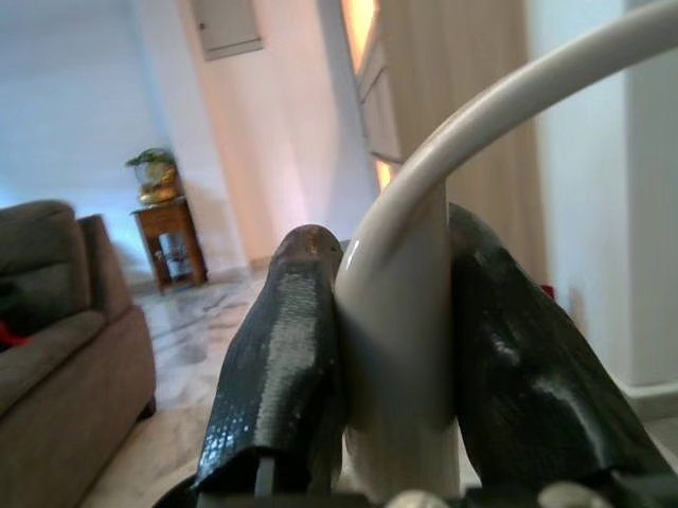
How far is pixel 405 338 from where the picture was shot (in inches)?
2.61

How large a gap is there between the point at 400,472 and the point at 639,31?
100 millimetres

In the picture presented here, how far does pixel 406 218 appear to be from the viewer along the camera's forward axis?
0.200 ft

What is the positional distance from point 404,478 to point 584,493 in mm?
39

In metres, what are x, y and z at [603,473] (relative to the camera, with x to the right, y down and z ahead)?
(0.050, 0.043, 0.082)

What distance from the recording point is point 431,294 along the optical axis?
6.4 centimetres

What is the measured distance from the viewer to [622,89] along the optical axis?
0.95 m

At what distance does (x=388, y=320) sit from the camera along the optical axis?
65 mm

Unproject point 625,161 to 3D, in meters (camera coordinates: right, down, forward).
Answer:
(0.652, -0.193, 0.974)

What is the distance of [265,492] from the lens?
90 mm

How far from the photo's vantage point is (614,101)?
974mm

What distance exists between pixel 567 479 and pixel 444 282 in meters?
0.05

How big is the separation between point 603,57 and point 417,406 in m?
0.08

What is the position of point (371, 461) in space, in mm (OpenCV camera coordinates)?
(6, 38, 76)

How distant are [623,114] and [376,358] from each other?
3.727 feet

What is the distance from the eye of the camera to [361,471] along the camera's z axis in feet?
0.25

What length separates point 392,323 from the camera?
0.215 ft
